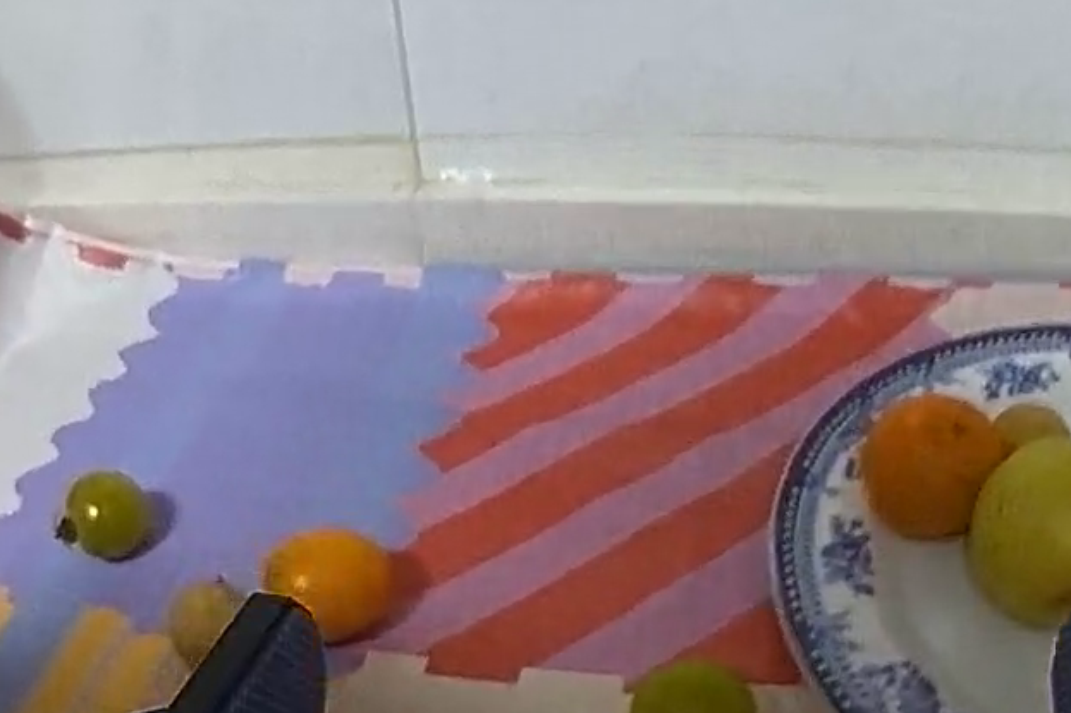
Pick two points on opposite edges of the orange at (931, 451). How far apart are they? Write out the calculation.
Real span ≈ 4.1 cm
Edges: (891, 528), (960, 399)
Apparent span = √((960 − 891)² + (528 − 399)²) = 146 px
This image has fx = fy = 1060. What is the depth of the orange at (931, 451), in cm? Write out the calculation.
Distance from the camera = focal length × real span ÷ apparent span = 1060 × 4.1 ÷ 146 = 29.8 cm
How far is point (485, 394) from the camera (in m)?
0.368
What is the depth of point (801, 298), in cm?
39.8
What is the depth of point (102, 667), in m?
0.257
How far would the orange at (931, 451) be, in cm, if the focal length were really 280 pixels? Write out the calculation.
Distance from the camera = focal length × real span ÷ apparent span = 280 × 4.1 ÷ 146 = 7.9 cm
